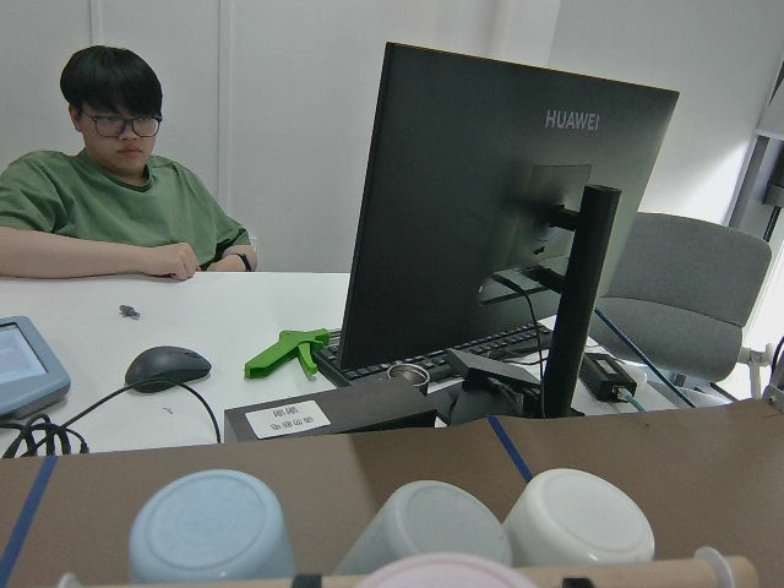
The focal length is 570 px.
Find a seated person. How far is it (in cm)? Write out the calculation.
Position in the image: (110, 208)
Endpoints: (128, 49), (128, 273)
Size in the image = 273 − 49 = 224 px
Real size ≈ 45.1 cm
Distance from the camera = focal length × real size / size in the image = 570 × 45.1 / 224 = 114.8 cm
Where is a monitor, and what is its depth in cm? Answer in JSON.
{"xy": [490, 208], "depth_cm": 60.5}
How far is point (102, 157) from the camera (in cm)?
118.1
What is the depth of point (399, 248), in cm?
55.4
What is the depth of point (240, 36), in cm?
207.0
